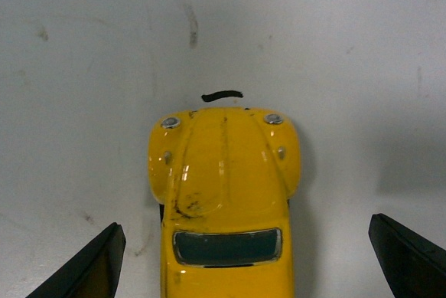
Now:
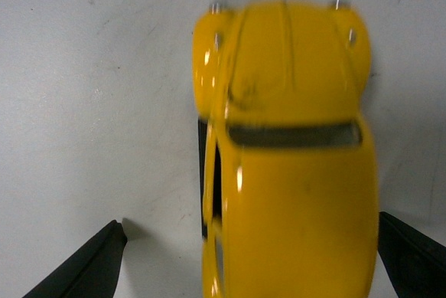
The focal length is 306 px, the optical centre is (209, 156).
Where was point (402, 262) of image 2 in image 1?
on the gripper
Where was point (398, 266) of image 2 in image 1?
on the gripper
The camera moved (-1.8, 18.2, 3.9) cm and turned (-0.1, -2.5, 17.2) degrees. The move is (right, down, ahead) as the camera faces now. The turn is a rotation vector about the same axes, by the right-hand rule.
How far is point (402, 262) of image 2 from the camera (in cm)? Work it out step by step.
Match in image 1: it moves with the camera, so can't triangulate
Depth by eye ≈ 8.2 cm
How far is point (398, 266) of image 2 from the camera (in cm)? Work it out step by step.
Match in image 1: it moves with the camera, so can't triangulate
Depth by eye ≈ 8.3 cm
